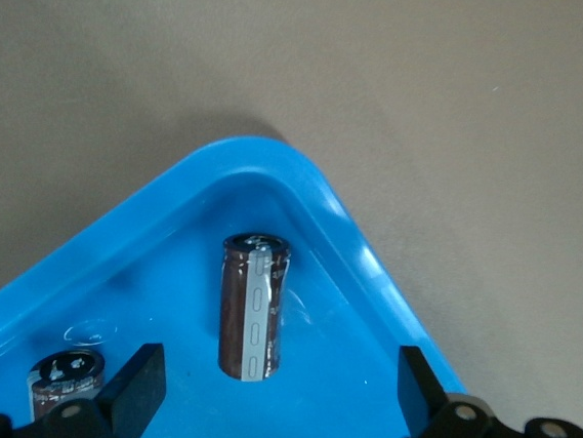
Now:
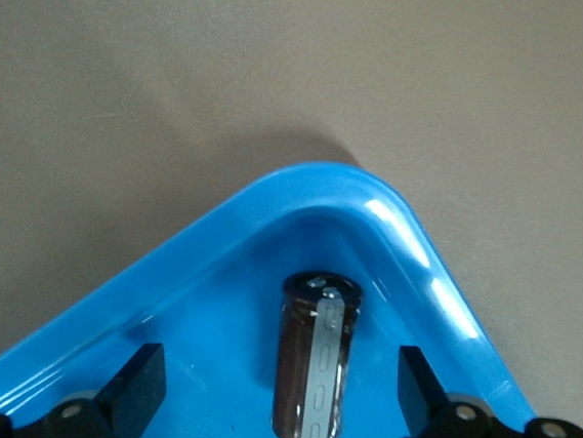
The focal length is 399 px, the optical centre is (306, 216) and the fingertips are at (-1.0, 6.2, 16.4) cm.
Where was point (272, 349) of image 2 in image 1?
[217, 299]
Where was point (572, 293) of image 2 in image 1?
[472, 250]
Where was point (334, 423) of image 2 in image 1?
[269, 355]
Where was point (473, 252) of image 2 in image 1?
[388, 216]
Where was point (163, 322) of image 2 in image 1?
[123, 278]
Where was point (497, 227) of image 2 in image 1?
[406, 194]
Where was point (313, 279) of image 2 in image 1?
[249, 238]
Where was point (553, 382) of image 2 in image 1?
[461, 327]
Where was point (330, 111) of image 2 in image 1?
[261, 97]
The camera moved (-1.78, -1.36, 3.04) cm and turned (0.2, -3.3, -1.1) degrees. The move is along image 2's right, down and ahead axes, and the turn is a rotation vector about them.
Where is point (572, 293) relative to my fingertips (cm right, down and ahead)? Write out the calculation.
In image 1: (472, 250)
Lens distortion: small
With the camera's turn undone = (472, 250) rotated by (-0.2, 3.3, 1.1) degrees = (499, 256)
Disparity in x = 499 - 572 = -73 px
Pixels from centre = 499 - 306 = 193 px
Depth = (focal length · move right - pixels from centre · move ahead) / disparity = (399 · (-1.78) - 193 · 3.04) / (-73) = (-710.22 - 586.72) / (-73) = -1296.94 / (-73) = 17.8 cm
Right of the camera = (x - centre x) · depth / focal length = (572 - 306) · 17.8 / 399 = 11.9 cm
Down from the camera = (y - centre y) · depth / focal length = (293 - 216) · 17.8 / 399 = 3.4 cm
From the fingertips = (right, down, depth) - fingertips = (11.9, 3.4, 17.8) - (-1.0, 6.2, 16.4) = (12.9, -2.8, 1.4) cm
Would closing now pinch that exact spot? no
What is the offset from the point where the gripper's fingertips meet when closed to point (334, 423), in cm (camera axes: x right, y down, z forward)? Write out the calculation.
In image 1: (269, 355)
Lens distortion: small
With the camera's turn undone = (269, 355) rotated by (-0.2, 3.3, 1.1) degrees = (289, 356)
Disparity in y = 356 - 423 = -67 px
Pixels from centre = 356 - 216 = 140 px
Depth = (focal length · move down - pixels from centre · move ahead) / disparity = (399 · (-1.36) - 140 · 3.04) / (-67) = (-542.64 - 425.6) / (-67) = -968.24 / (-67) = 14.5 cm
Right of the camera = (x - centre x) · depth / focal length = (334 - 306) · 14.5 / 399 = 1.0 cm
Down from the camera = (y - centre y) · depth / focal length = (423 - 216) · 14.5 / 399 = 7.5 cm
From the fingertips = (right, down, depth) - fingertips = (1.0, 7.5, 14.5) - (-1.0, 6.2, 16.4) = (2.0, 1.3, -1.9) cm
Would closing now pinch that exact spot? maybe
